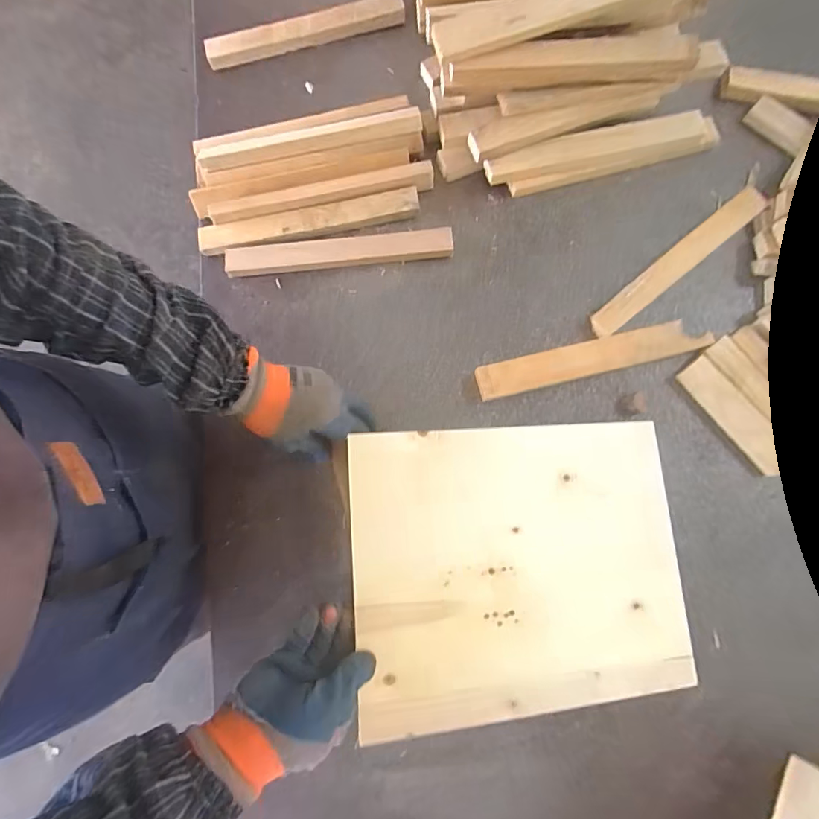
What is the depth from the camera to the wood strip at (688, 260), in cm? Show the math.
Edge pixels: (593, 334), (761, 193)
True size across the line of sight ≈ 27.8 cm
Size in the image = √((761 − 593)² + (334 − 193)²) = 219 px
Focal length ≈ 450 px
Distance = focal length × true size ÷ size in the image = 450 × 27.8 ÷ 219 = 57.1 cm
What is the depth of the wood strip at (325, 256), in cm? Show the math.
Edge pixels: (225, 265), (453, 242)
True size across the line of sight ≈ 29.1 cm
Size in the image = √((453 − 225)² + (265 − 242)²) = 229 px
Distance = focal length × true size ÷ size in the image = 450 × 29.1 ÷ 229 = 57.2 cm
